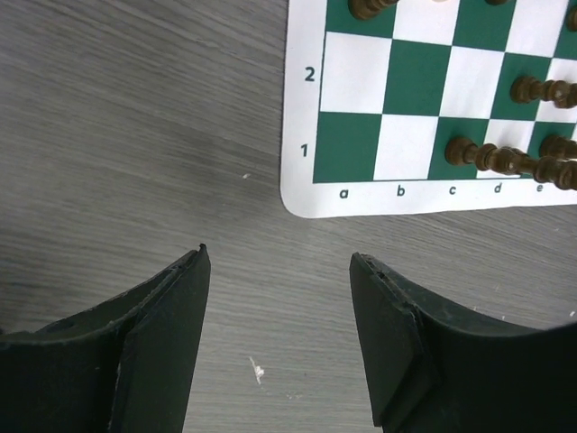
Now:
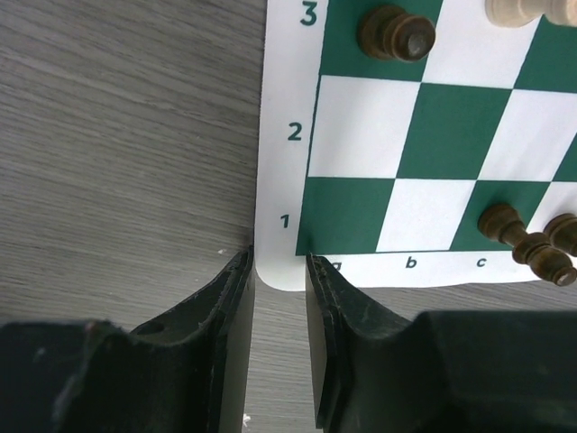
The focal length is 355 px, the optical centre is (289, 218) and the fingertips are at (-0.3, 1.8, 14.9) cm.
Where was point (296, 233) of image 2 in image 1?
[312, 161]
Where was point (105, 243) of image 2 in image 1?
[150, 165]
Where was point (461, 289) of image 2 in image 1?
[435, 220]
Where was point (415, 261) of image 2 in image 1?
[403, 189]
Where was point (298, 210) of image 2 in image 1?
[314, 140]
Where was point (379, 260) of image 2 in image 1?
[376, 188]
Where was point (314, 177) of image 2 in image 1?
[324, 111]
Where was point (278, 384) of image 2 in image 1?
[289, 327]
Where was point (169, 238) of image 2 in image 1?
[203, 161]
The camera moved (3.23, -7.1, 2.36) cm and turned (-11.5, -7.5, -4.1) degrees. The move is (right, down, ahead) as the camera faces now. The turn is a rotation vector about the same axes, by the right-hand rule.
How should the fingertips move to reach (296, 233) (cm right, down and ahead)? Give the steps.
In image 1: (312, 161)
Lens distortion: small
With the camera's turn undone = (312, 161) rotated by (11.5, 7.5, 4.1) degrees = (369, 86)
Parallax in y = 86 - 233 = -147 px
Pixels from centre = 86 - 218 = -132 px
Depth = (focal length · move down - pixels from centre · move ahead) / parallax = (355 · (-7.1) - (-132) · 2.36) / (-147) = (-2520.5 - (-311.52)) / (-147) = -2208.98 / (-147) = 15.0 cm
Right of the camera = (x - centre x) · depth / focal length = (296 - 289) · 15.0 / 355 = 0.3 cm
Down from the camera = (y - centre y) · depth / focal length = (233 - 218) · 15.0 / 355 = 0.6 cm
From the fingertips = (right, down, depth) - fingertips = (0.3, 0.6, 15.0) - (-0.3, 1.8, 14.9) = (0.6, -1.2, 0.1) cm
Is that point where the fingertips would close? maybe
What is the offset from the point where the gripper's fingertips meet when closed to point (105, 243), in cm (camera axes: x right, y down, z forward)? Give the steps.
In image 1: (150, 165)
Lens distortion: small
With the camera's turn undone = (150, 165) rotated by (11.5, 7.5, 4.1) degrees = (202, 84)
Parallax in y = 84 - 243 = -159 px
Pixels from centre = 84 - 218 = -134 px
Depth = (focal length · move down - pixels from centre · move ahead) / parallax = (355 · (-7.1) - (-134) · 2.36) / (-159) = (-2520.5 - (-316.24)) / (-159) = -2204.26 / (-159) = 13.9 cm
Right of the camera = (x - centre x) · depth / focal length = (105 - 289) · 13.9 / 355 = -7.2 cm
Down from the camera = (y - centre y) · depth / focal length = (243 - 218) · 13.9 / 355 = 1.0 cm
From the fingertips = (right, down, depth) - fingertips = (-7.2, 1.0, 13.9) - (-0.3, 1.8, 14.9) = (-6.9, -0.8, -1.0) cm
Is that point where the fingertips would close? no
